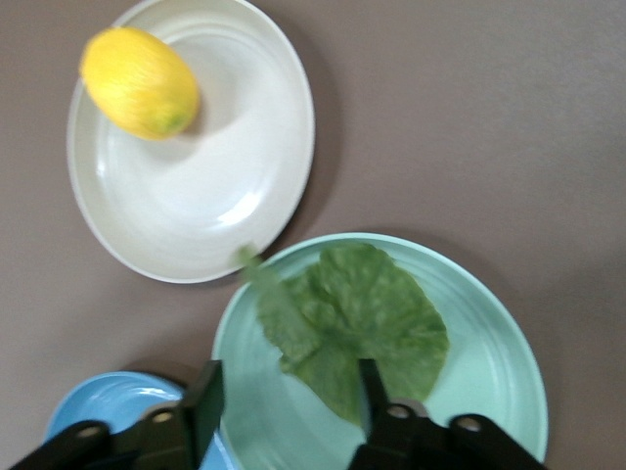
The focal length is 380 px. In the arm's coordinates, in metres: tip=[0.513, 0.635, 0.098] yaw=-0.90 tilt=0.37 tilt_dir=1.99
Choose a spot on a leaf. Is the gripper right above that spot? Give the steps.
Leaf: at (353, 307)
Spot straight below the gripper: (337, 331)
Offset right in the image ≈ 0.010 m
Offset up in the image ≈ 0.015 m
Image right, in the arm's axes = (cos(yaw), sin(yaw)) = (cos(-0.90), sin(-0.90)) = (0.622, -0.783)
Image up, in the arm's axes = (-sin(yaw), cos(yaw)) = (0.783, 0.622)
Move = offset right × image right + offset up × image up = 0.010 × (0.622, -0.783) + 0.015 × (0.783, 0.622) = (0.018, 0.001) m
Goal = tip + move = (0.513, 0.635) + (0.018, 0.001) = (0.531, 0.636) m
Length of the move = √(0.018² + 0.001²) = 0.018 m
Lined up (within 0.02 m)? 0.018 < 0.02, so yes
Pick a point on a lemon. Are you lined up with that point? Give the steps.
Lemon: at (138, 80)
Spot straight below the gripper: (337, 331)
Offset right in the image ≈ -0.109 m
Offset up in the image ≈ 0.153 m
Image right, in the arm's axes = (cos(yaw), sin(yaw)) = (cos(-0.90), sin(-0.90)) = (0.622, -0.783)
Image up, in the arm's axes = (-sin(yaw), cos(yaw)) = (0.783, 0.622)
Move = offset right × image right + offset up × image up = -0.109 × (0.622, -0.783) + 0.153 × (0.783, 0.622) = (0.052, 0.181) m
Goal = tip + move = (0.513, 0.635) + (0.052, 0.181) = (0.565, 0.816) m
Length of the move = √(0.052² + 0.181²) = 0.188 m
Lined up (within 0.02 m)? 0.188 ≥ 0.02, so no
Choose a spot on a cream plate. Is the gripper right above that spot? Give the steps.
Cream plate: at (172, 206)
Spot straight below the gripper: (337, 331)
Offset right in the image ≈ -0.133 m
Offset up in the image ≈ 0.081 m
Image right, in the arm's axes = (cos(yaw), sin(yaw)) = (cos(-0.90), sin(-0.90)) = (0.622, -0.783)
Image up, in the arm's axes = (-sin(yaw), cos(yaw)) = (0.783, 0.622)
Move = offset right × image right + offset up × image up = -0.133 × (0.622, -0.783) + 0.081 × (0.783, 0.622) = (-0.019, 0.155) m
Goal = tip + move = (0.513, 0.635) + (-0.019, 0.155) = (0.494, 0.790) m
Length of the move = √((-0.019)² + 0.155²) = 0.156 m
Lined up (within 0.02 m)? 0.156 ≥ 0.02, so no
